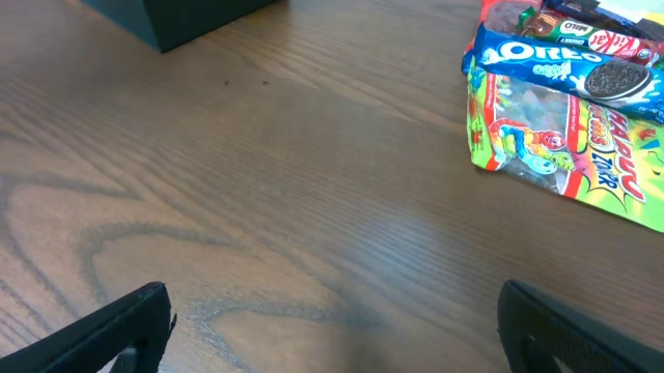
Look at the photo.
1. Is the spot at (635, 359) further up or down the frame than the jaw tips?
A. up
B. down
B.
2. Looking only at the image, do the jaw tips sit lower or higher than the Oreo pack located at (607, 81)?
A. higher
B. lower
B.
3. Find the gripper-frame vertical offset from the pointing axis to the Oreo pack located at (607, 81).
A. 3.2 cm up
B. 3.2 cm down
A.
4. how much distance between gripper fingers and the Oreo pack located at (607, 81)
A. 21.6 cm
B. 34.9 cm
B.
